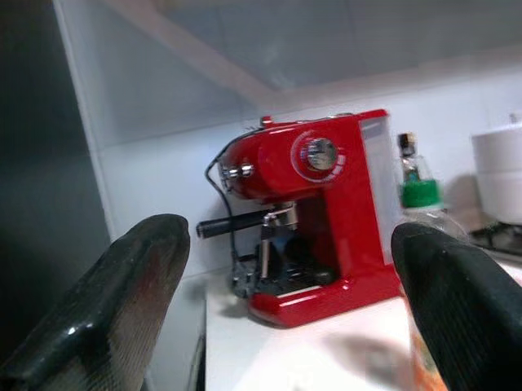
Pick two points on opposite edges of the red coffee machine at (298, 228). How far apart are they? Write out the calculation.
Physical size ≈ 26.9 cm
Edges: (292, 122), (305, 323)
Size in the image = √((305 - 292)² + (323 - 122)²) = 201 px
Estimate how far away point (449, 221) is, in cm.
24.4
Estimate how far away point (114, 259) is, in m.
0.069
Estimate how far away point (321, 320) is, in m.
0.449
